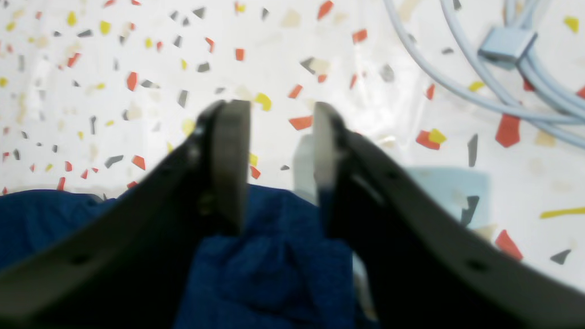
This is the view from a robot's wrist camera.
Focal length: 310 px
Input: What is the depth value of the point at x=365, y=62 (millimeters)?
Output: About 170 mm.
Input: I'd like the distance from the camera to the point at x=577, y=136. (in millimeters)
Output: The camera is 143 mm from the point at x=577, y=136.
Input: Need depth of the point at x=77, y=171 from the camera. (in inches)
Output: I'd estimate 9.5 in.
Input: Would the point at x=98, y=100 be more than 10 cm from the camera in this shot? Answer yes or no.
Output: Yes
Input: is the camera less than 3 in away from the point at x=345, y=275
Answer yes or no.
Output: No
